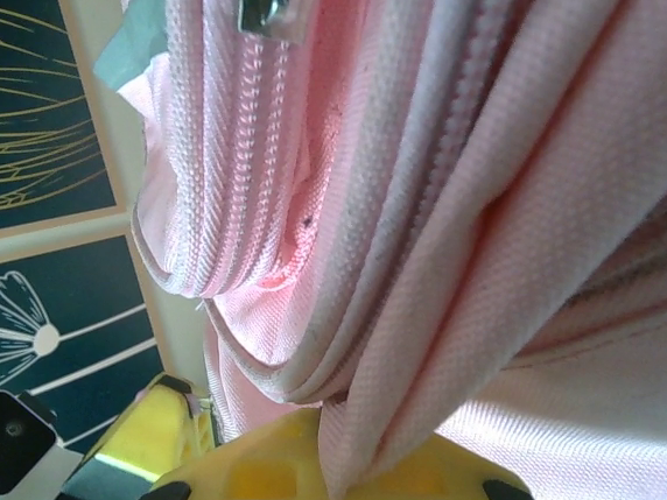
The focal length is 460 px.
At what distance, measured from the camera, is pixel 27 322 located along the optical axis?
59.4cm

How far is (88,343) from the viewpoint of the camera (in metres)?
0.628

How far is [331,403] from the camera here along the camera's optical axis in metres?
0.073

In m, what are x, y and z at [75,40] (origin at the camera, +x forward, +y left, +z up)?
(0.623, 0.353, 0.287)

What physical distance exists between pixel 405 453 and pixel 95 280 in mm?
666

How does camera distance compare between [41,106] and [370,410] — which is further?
[41,106]

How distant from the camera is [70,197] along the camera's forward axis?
61.9 cm

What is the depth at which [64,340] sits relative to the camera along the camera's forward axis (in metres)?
0.615

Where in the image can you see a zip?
(257, 152)

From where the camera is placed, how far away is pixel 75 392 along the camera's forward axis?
0.620 m

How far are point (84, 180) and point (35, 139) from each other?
0.251 ft

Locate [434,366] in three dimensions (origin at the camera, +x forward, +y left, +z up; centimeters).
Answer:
(6.1, -1.3, -1.5)

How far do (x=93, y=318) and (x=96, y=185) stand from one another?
186mm

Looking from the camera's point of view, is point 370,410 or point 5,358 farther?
point 5,358

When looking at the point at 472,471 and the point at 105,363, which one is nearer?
the point at 472,471

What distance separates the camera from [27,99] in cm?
59.6

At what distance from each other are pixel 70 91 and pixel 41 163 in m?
0.107

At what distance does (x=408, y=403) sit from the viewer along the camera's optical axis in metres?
0.062
